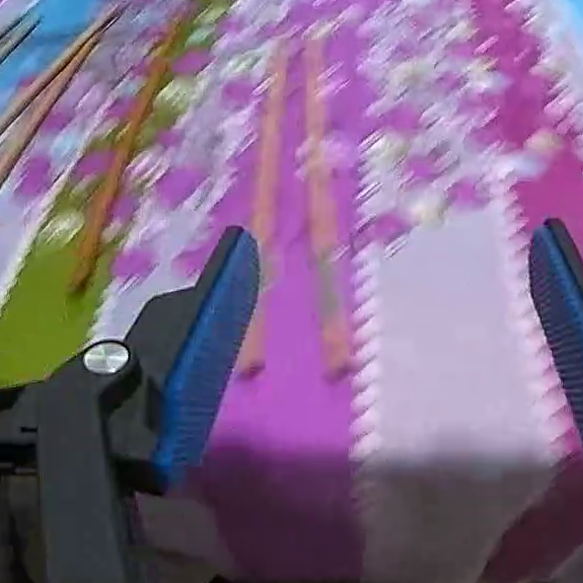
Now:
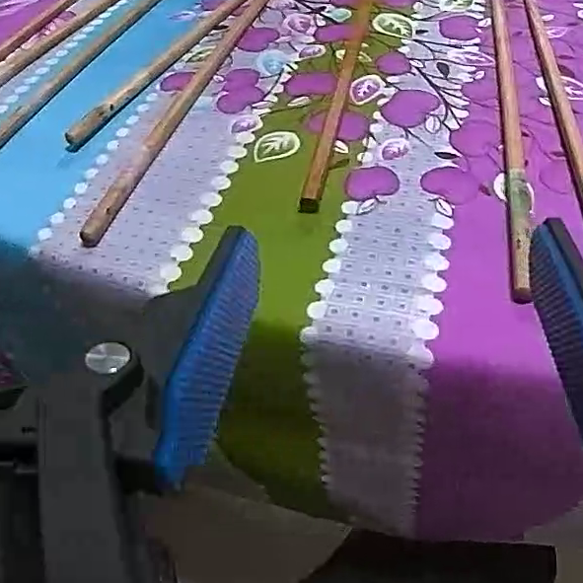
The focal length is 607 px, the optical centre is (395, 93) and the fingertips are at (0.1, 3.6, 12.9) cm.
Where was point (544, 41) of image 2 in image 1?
[314, 102]
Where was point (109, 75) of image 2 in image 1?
out of view
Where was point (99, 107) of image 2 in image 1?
out of view
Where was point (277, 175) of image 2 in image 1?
[56, 263]
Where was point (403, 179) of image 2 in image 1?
[158, 260]
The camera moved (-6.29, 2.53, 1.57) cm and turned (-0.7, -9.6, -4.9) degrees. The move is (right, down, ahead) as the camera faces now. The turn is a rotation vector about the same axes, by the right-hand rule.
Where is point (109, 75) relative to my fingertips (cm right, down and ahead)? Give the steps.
Same point in image 1: out of view, so can't triangulate
Depth ~ 27.5 cm
Right of the camera ~ -14.1 cm
Down from the camera ~ -0.9 cm
From the fingertips = (right, down, depth) - fingertips = (-14.1, -0.9, 27.5) - (0.1, 3.6, 12.9) = (-14.2, -4.5, 14.6) cm
If I closed now, would that point be between the fingertips? no
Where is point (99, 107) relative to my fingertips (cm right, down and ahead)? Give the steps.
Same point in image 1: out of view, so can't triangulate
Depth ~ 24.1 cm
Right of the camera ~ -12.9 cm
Down from the camera ~ 0.6 cm
From the fingertips = (right, down, depth) - fingertips = (-12.9, 0.6, 24.1) - (0.1, 3.6, 12.9) = (-13.0, -3.0, 11.2) cm
If I closed now, would that point be between the fingertips? no
